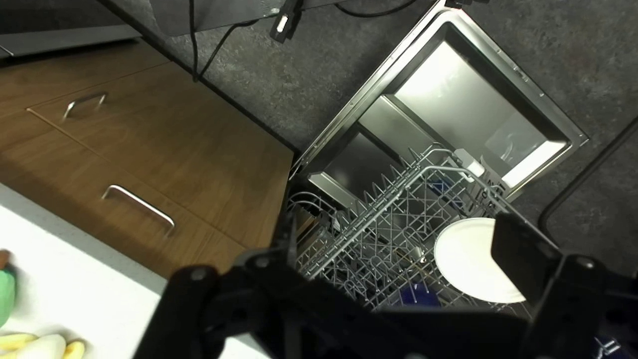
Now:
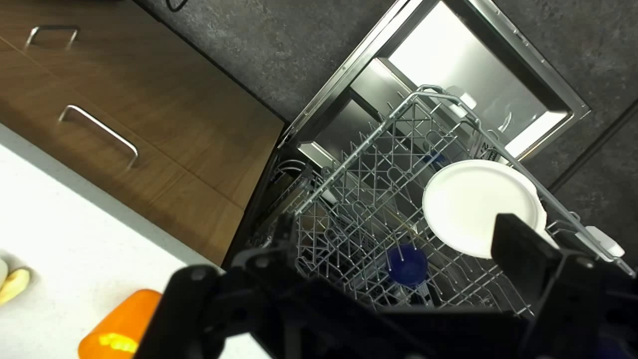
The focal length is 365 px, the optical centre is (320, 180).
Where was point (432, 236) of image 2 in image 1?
[440, 275]
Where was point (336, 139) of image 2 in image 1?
[344, 166]
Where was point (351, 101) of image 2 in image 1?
[359, 134]
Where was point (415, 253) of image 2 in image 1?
[427, 293]
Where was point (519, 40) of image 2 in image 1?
[519, 76]
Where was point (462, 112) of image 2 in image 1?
[471, 178]
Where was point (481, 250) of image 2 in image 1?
[489, 295]
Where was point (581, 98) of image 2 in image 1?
[579, 128]
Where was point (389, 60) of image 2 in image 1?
[395, 96]
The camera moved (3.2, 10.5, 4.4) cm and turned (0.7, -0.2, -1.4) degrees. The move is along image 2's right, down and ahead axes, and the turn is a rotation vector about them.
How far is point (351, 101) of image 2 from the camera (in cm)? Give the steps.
Same point in image 1: (359, 134)
Lens distortion: small
With the camera's turn undone = (359, 134) rotated by (-0.7, 0.2, 1.4) degrees = (361, 139)
Disparity in y = 139 − 101 = 38 px
Pixels from centre = 139 − 180 = -41 px
Depth = (focal length × move down − pixels from centre × move ahead) ÷ disparity = (365 × 10.5 − (-41) × 4.4) ÷ 38 = (3832.5 − (-180.4)) ÷ 38 = 4012.9 ÷ 38 = 105.6 cm
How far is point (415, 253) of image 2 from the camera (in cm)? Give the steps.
Same point in image 1: (427, 293)
Lens distortion: small
With the camera's turn undone = (427, 293) rotated by (-0.7, 0.2, 1.4) degrees = (426, 301)
Disparity in y = 301 − 253 = 48 px
Pixels from centre = 301 − 180 = 121 px
Depth = (focal length × move down − pixels from centre × move ahead) ÷ disparity = (365 × 10.5 − 121 × 4.4) ÷ 48 = (3832.5 − 532.4) ÷ 48 = 3300.1 ÷ 48 = 68.8 cm
